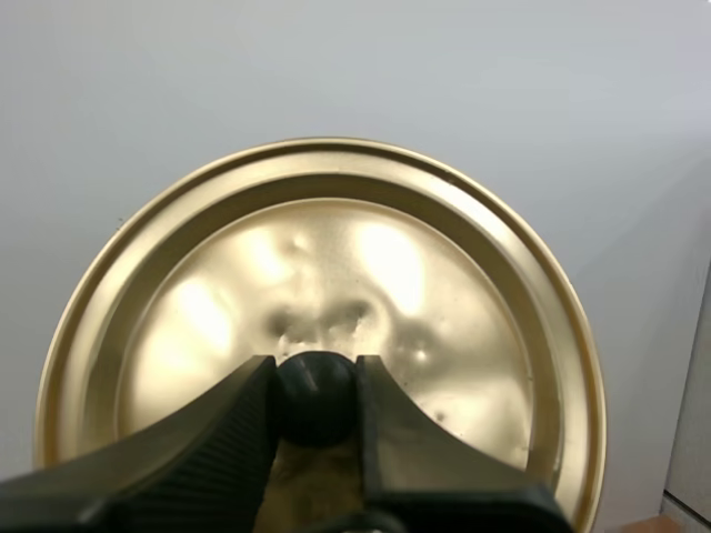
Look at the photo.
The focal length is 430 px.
* **real distance the lid at pixel x=367, y=255 to the spot at pixel x=236, y=384 (centimeters):** 7.2
* **the lid at pixel x=367, y=255 depth (from camera) (centimeters):** 15.7
* **measured depth of the spot at pixel x=604, y=500 (centimeters):** 68.7
* **farthest of the spot at pixel x=70, y=22 and the spot at pixel x=342, y=254:** spot at pixel x=70, y=22
